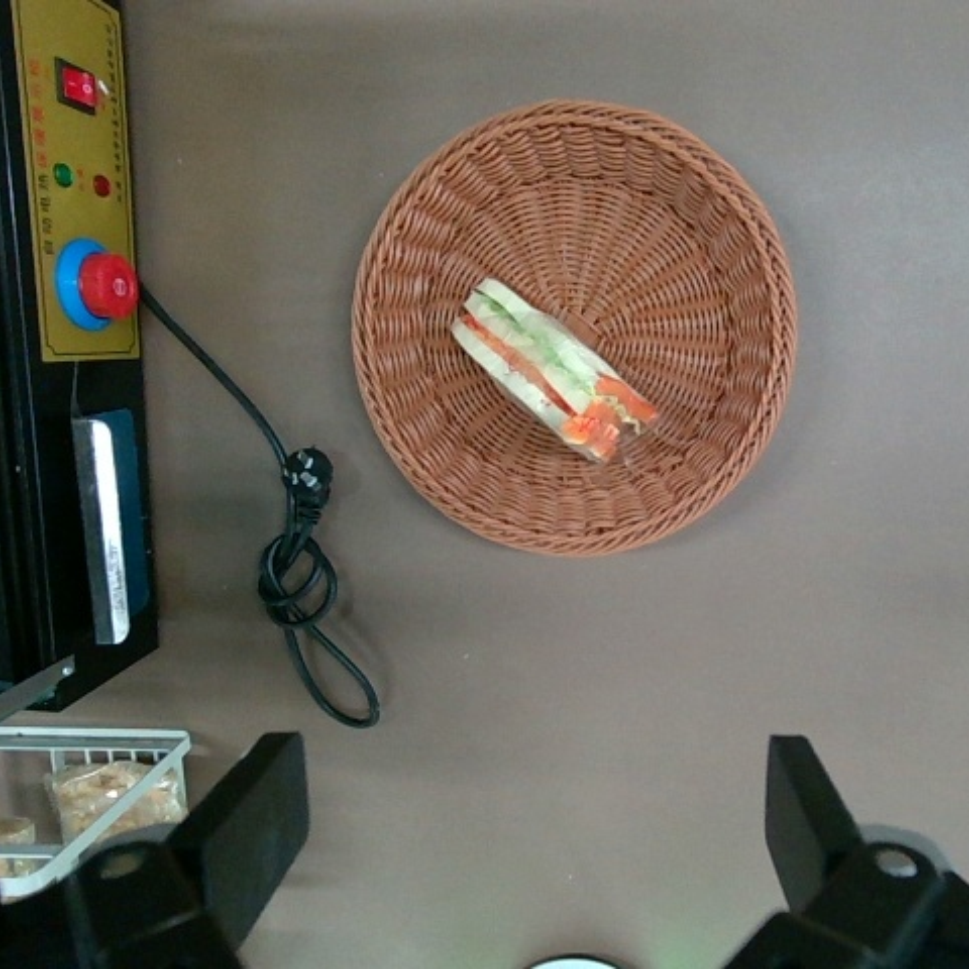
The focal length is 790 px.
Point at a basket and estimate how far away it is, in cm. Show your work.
Pixel: (685, 204)
Opposite edges: (574, 103), (574, 554)
Size in the image = 554 - 103 = 451 px
Actual size: about 28.9 cm
Distance from the camera = focal length * actual size / size in the image = 790 * 28.9 / 451 = 50.6 cm
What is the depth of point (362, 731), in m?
0.64
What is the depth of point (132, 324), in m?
0.56
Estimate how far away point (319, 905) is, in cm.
67.6
